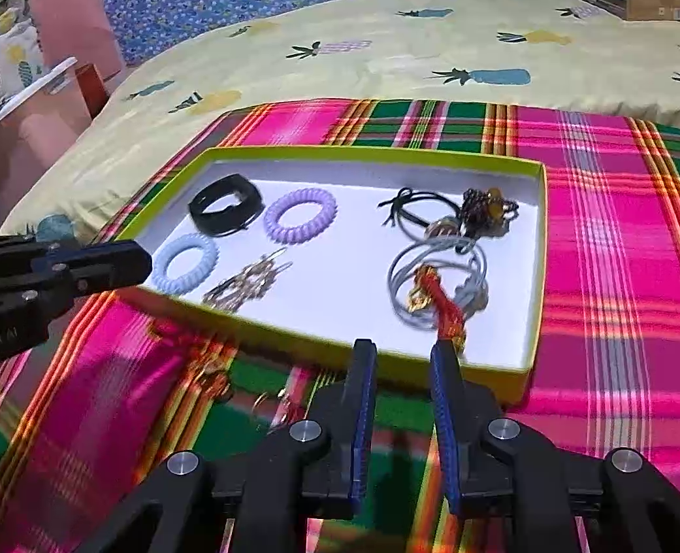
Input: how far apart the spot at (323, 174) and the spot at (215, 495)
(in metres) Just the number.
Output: 0.264
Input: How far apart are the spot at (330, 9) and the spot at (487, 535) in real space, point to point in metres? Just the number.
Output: 1.370
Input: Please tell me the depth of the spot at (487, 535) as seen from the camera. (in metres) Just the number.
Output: 0.128
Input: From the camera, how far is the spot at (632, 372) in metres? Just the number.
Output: 0.154
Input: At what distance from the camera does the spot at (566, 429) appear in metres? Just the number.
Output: 0.149
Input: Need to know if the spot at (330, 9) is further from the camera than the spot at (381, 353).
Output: Yes.
